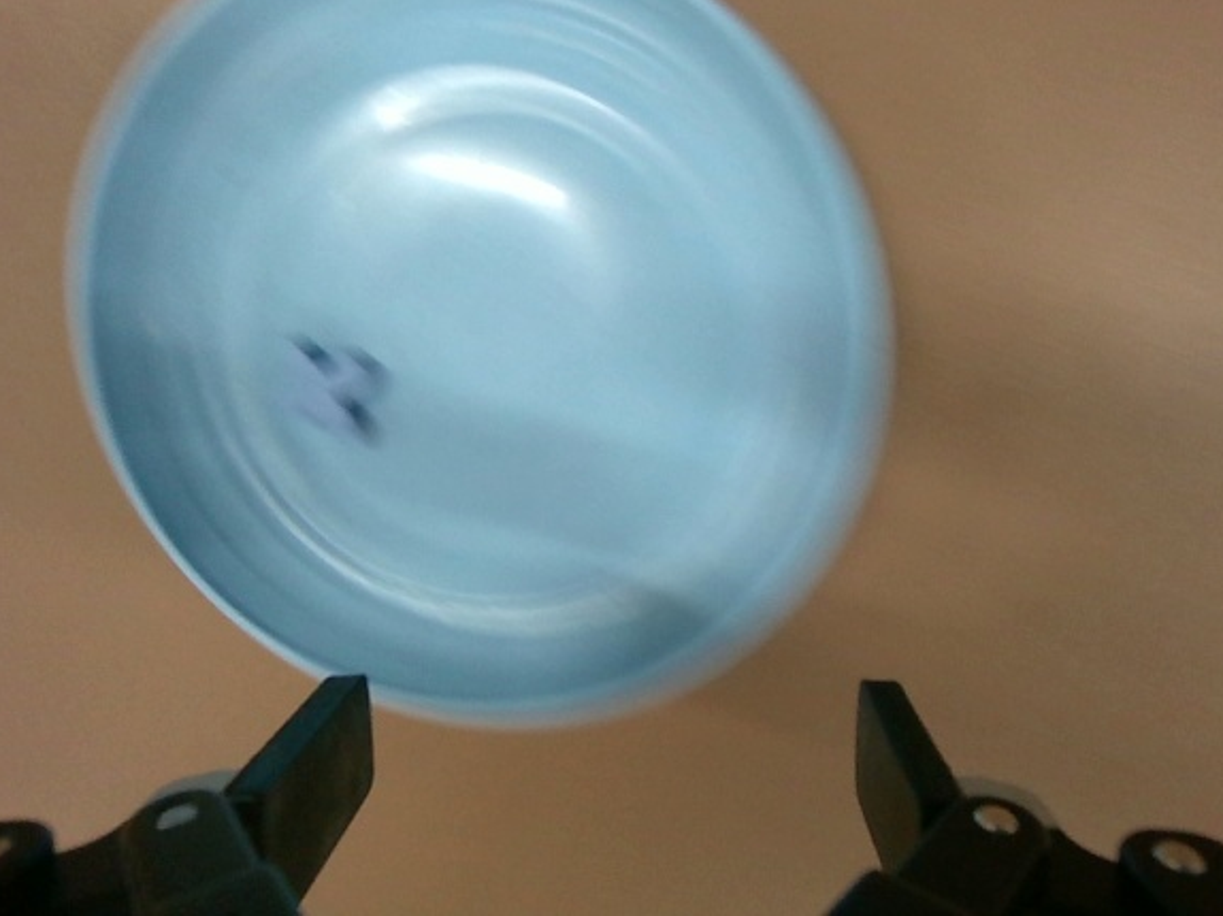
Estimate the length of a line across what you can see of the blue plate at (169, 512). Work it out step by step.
Actual size: about 19.7 cm
Edges: (173, 560), (786, 70)
Size in the image = sqrt((786 - 173)^2 + (560 - 70)^2) = 785 px
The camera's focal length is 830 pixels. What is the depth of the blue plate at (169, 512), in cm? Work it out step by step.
Distance = focal length * actual size / size in the image = 830 * 19.7 / 785 = 20.8 cm
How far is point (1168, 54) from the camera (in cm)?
19.6
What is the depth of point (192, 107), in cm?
20.1
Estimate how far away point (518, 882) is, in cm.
26.8
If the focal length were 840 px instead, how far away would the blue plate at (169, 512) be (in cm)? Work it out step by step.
Distance = focal length * actual size / size in the image = 840 * 19.7 / 785 = 21.1 cm
